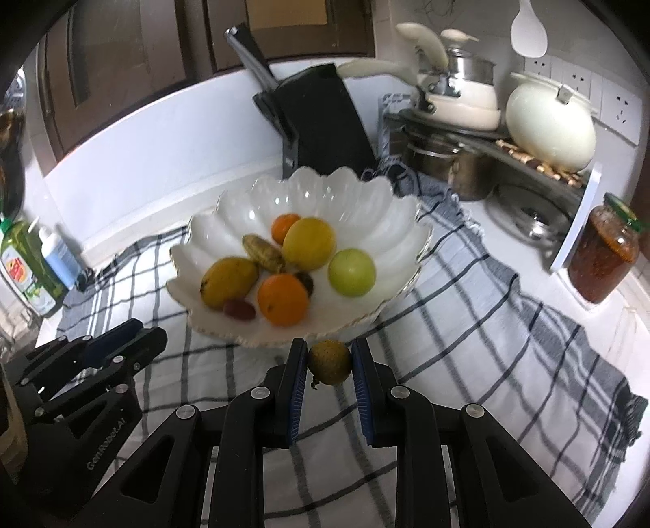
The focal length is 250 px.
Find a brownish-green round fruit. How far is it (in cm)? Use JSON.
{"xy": [330, 362], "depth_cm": 11.0}
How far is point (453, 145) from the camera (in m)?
0.323
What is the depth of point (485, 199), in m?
0.401
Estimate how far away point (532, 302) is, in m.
0.214
